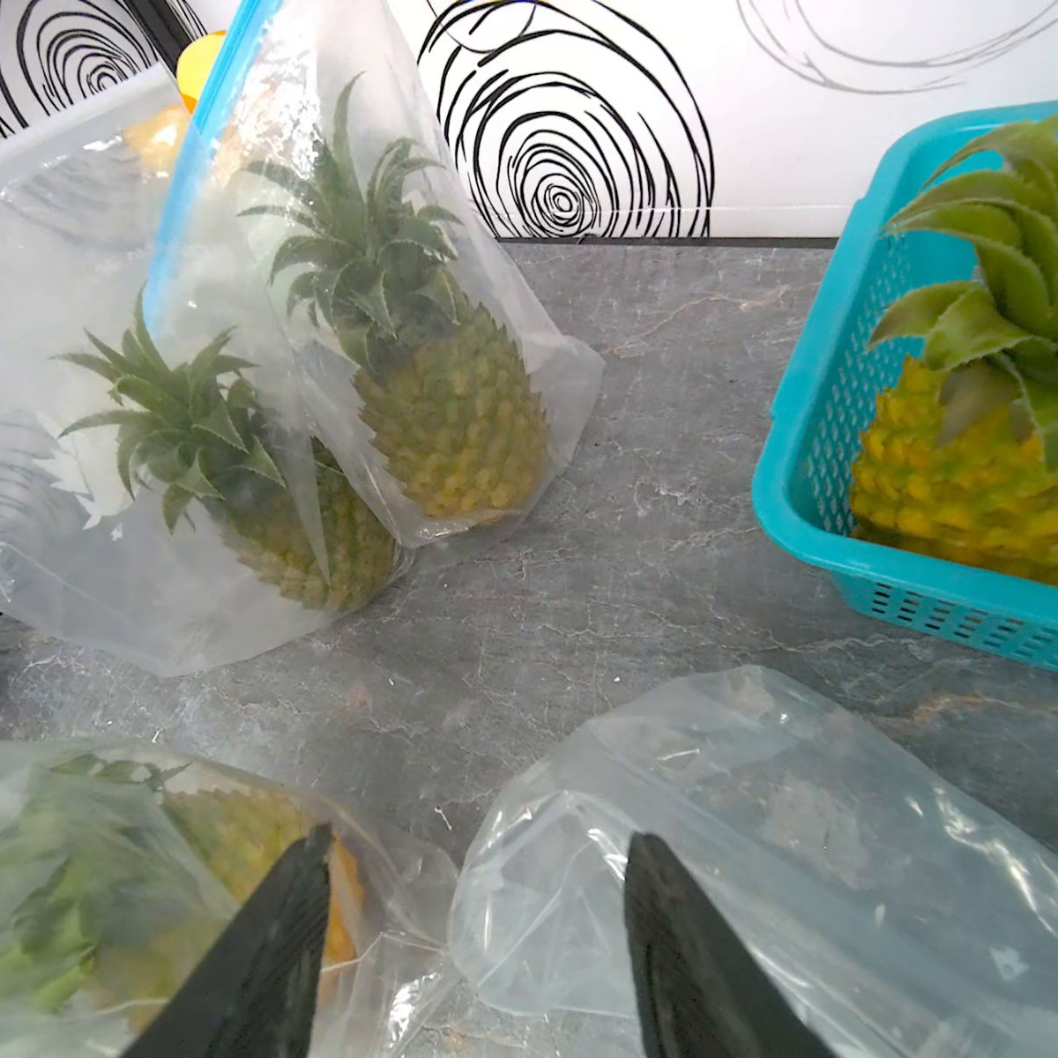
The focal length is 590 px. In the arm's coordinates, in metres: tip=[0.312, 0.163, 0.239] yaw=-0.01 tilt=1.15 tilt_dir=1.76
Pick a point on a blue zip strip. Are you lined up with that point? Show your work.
Blue zip strip: pixel (230, 71)
Where the gripper would land if lowered straight down: (680, 953)
Offset right in the picture ≈ -0.086 m
Offset up in the picture ≈ 0.262 m
Picture right, in the arm's axes = (cos(yaw), sin(yaw)) = (cos(-0.01), sin(-0.01)) = (1.000, -0.010)
Picture up, in the arm's axes = (-sin(yaw), cos(yaw)) = (0.010, 1.000)
Move = offset right × picture right + offset up × picture up = -0.086 × (1.000, -0.010) + 0.262 × (0.010, 1.000) = (-0.083, 0.263) m
New position = tip + move = (0.312, 0.163) + (-0.083, 0.263) = (0.229, 0.426) m
Length of the move = √((-0.083)² + 0.263²) = 0.276 m
Lined up (within 0.02 m)? 0.276 ≥ 0.02, so no
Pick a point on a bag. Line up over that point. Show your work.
Bag: pixel (935, 942)
Where the gripper would land if lowered straight down: (680, 953)
Offset right in the picture ≈ 0.099 m
Offset up in the picture ≈ 0.002 m
Picture right, in the arm's axes = (cos(yaw), sin(yaw)) = (cos(-0.01), sin(-0.01)) = (1.000, -0.010)
Picture up, in the arm's axes = (-sin(yaw), cos(yaw)) = (0.010, 1.000)
Move = offset right × picture right + offset up × picture up = 0.099 × (1.000, -0.010) + 0.002 × (0.010, 1.000) = (0.099, 0.001) m
New position = tip + move = (0.312, 0.163) + (0.099, 0.001) = (0.411, 0.164) m
Length of the move = √(0.099² + 0.001²) = 0.099 m
Lined up to begin with (within 0.02 m)? 0.099 ≥ 0.02, so no
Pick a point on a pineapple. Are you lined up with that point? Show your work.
Pineapple: pixel (453, 413)
Where the gripper would land if lowered straight down: (680, 953)
Offset right in the picture ≈ -0.065 m
Offset up in the picture ≈ 0.236 m
Picture right, in the arm's axes = (cos(yaw), sin(yaw)) = (cos(-0.01), sin(-0.01)) = (1.000, -0.010)
Picture up, in the arm's axes = (-sin(yaw), cos(yaw)) = (0.010, 1.000)
Move = offset right × picture right + offset up × picture up = -0.065 × (1.000, -0.010) + 0.236 × (0.010, 1.000) = (-0.063, 0.237) m
New position = tip + move = (0.312, 0.163) + (-0.063, 0.237) = (0.249, 0.400) m
Length of the move = √((-0.063)² + 0.237²) = 0.245 m
Lined up (within 0.02 m)? 0.245 ≥ 0.02, so no
